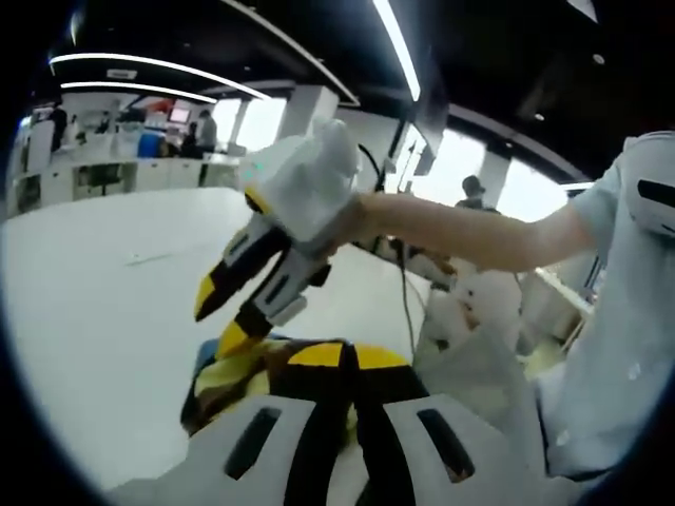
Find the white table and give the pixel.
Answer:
(95, 315)

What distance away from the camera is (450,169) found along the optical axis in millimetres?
4004

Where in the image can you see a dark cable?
(403, 299)

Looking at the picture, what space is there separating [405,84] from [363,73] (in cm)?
74.4

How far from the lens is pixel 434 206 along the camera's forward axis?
216 millimetres

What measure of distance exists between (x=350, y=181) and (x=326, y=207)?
0.072 ft

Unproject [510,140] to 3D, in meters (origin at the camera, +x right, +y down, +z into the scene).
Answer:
(3.095, -2.018, 3.002)

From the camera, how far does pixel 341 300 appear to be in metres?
0.511

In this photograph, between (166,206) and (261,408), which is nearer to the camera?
(261,408)

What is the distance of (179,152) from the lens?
1774mm

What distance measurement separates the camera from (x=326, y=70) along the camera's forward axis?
2900 mm

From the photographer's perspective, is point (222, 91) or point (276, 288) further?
point (222, 91)

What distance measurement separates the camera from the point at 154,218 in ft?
1.728

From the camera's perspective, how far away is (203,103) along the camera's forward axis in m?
5.873

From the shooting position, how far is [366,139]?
468.3 centimetres

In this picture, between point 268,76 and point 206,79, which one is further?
point 206,79

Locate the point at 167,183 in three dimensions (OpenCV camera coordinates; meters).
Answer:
(-1.828, -0.653, 1.670)

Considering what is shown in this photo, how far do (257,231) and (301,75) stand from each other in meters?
4.572

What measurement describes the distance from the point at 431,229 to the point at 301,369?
18.4cm
